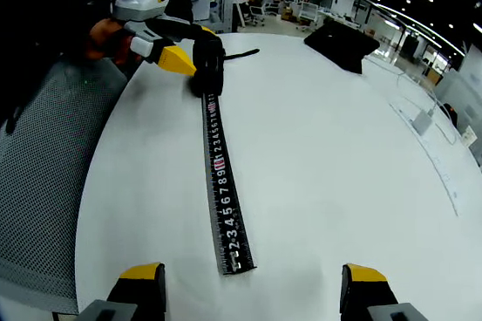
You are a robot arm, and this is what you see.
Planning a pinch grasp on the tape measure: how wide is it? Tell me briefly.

Roughly 1.0 in.

